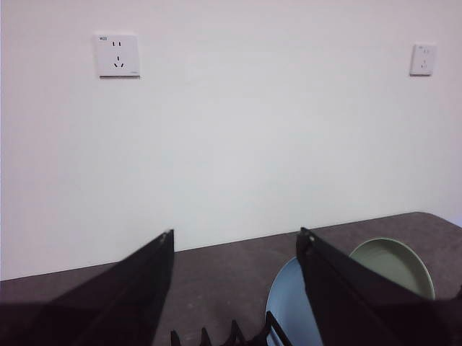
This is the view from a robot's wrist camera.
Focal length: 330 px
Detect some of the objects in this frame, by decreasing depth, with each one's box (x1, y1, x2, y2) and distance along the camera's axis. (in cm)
1. white wall socket: [410, 44, 437, 76], 93.5 cm
2. white wall socket: [95, 35, 140, 76], 71.4 cm
3. green bowl: [350, 238, 435, 299], 60.9 cm
4. blue plate: [266, 257, 323, 346], 60.4 cm

